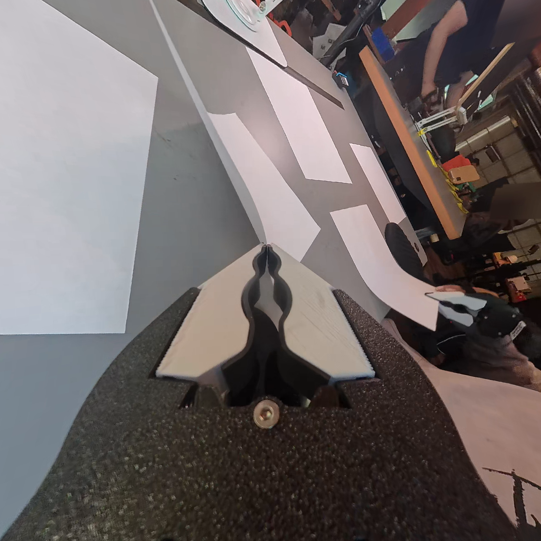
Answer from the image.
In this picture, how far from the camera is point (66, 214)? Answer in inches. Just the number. 6.2
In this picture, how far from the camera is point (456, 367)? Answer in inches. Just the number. 21.3
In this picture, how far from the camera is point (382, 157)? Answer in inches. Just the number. 35.9
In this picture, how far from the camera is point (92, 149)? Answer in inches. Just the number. 7.2
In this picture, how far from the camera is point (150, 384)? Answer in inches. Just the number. 2.4
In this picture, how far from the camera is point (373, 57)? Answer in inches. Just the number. 32.5
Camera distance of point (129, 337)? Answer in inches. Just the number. 6.1
